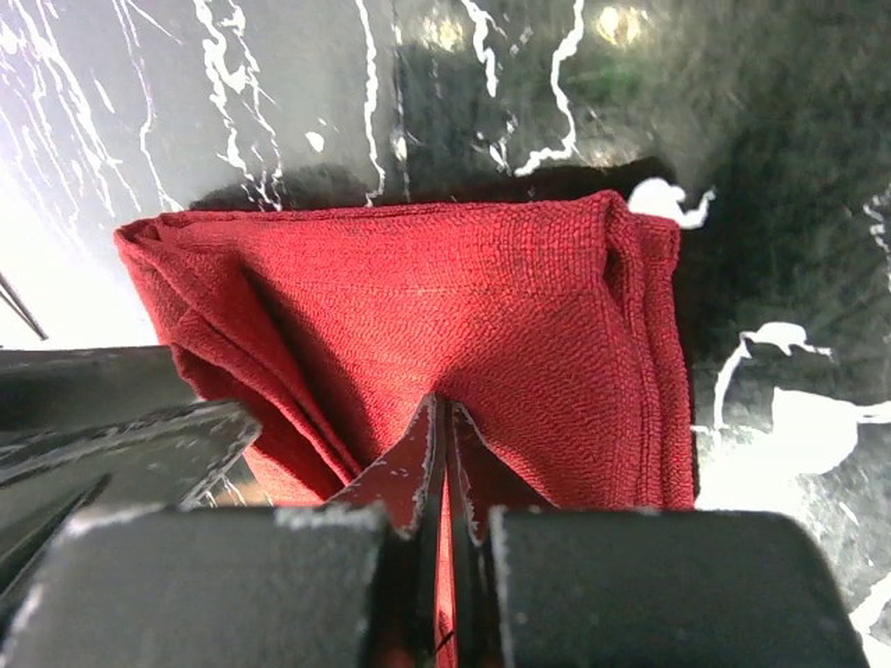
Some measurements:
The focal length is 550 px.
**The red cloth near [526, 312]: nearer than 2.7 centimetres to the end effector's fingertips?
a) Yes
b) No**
b

